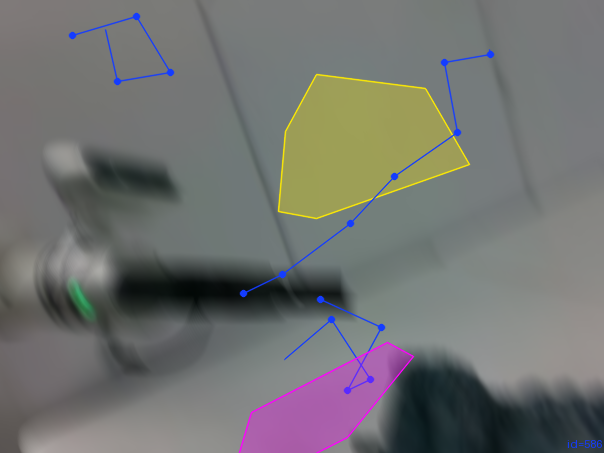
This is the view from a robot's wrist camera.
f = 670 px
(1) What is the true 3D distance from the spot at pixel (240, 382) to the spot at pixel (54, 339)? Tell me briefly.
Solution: Straight line: 255 millimeters.
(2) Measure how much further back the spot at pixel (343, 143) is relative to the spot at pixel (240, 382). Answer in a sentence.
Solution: The gap is 154 millimeters.
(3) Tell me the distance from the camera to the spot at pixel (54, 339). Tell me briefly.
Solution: Depth: 848 millimeters.
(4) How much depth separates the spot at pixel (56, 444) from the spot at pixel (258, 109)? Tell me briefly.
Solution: 117 millimeters more distance.
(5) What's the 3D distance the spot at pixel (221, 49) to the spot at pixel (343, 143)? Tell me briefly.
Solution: Best guess: 209 millimeters.
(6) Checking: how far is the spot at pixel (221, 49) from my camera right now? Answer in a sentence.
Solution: I'd estimate 859 millimeters.
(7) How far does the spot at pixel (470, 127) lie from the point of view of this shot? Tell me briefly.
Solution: 985 millimeters.
